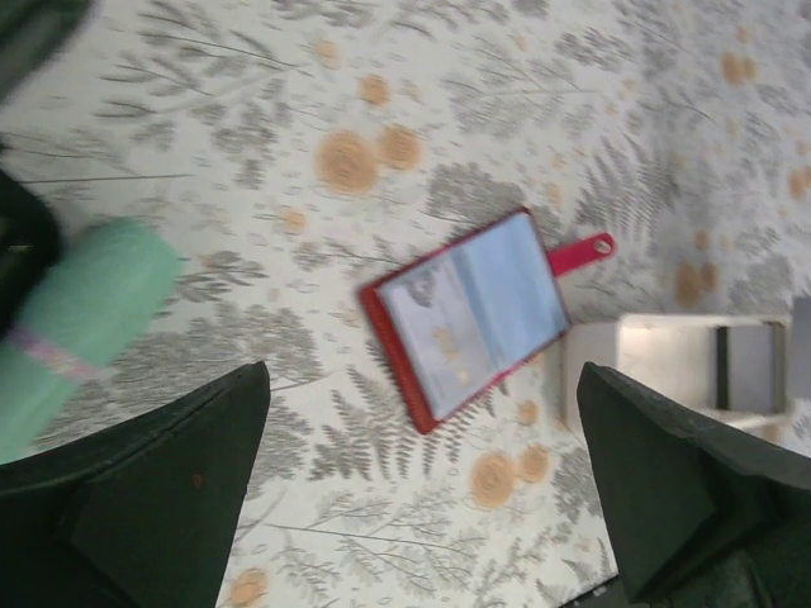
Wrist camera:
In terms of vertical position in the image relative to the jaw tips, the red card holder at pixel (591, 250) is further up.
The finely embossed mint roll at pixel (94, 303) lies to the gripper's left.
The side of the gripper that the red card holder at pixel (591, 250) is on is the right.
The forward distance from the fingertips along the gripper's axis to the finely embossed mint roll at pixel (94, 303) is 6.5 cm.
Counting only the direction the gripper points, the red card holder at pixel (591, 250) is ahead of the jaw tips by 22.8 cm.
